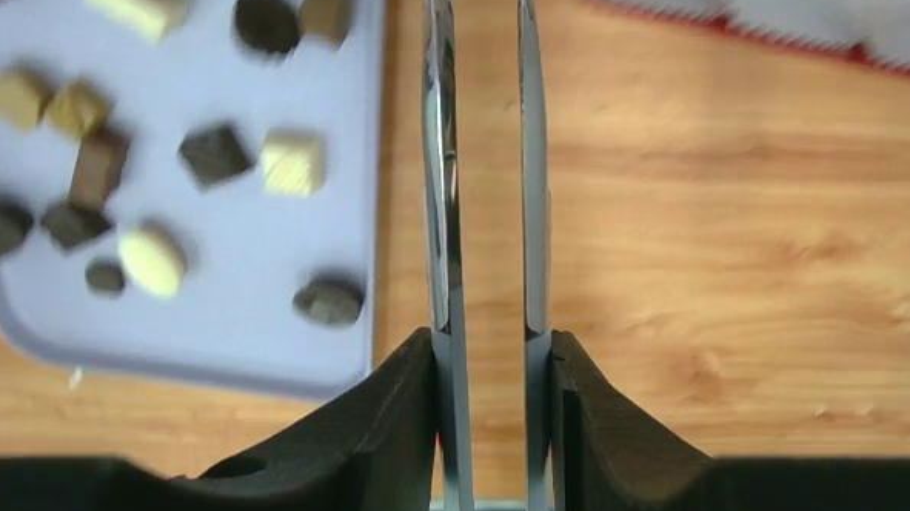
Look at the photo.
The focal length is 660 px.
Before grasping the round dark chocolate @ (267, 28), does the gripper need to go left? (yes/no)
Yes
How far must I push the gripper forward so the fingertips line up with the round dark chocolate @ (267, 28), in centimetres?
Still 16.9 centimetres.
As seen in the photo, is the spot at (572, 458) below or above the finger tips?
The spot at (572, 458) appears below the finger tips in the photo.
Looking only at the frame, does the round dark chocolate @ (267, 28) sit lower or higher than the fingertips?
The round dark chocolate @ (267, 28) is higher in the frame.
